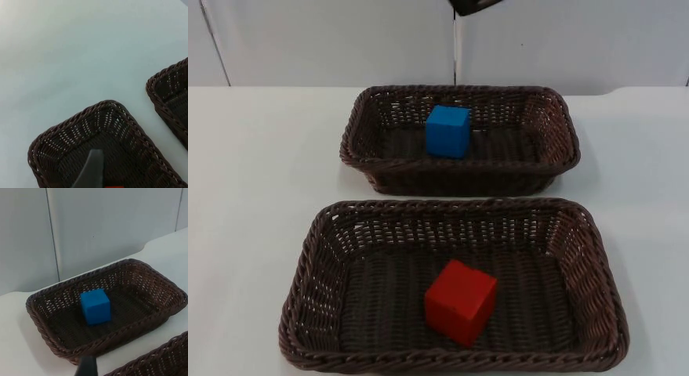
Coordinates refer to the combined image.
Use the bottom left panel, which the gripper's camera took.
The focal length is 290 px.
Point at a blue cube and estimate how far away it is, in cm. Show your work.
Position in the image: (95, 307)
Opposite edges: (92, 289), (100, 323)
Apparent span = √((100 − 92)² + (323 − 289)²) = 35 px
True span ≈ 7.1 cm
Depth = focal length × true span ÷ apparent span = 290 × 7.1 ÷ 35 = 58.8 cm
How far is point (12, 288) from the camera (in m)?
0.728
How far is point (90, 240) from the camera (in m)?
0.758
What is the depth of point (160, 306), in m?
0.622
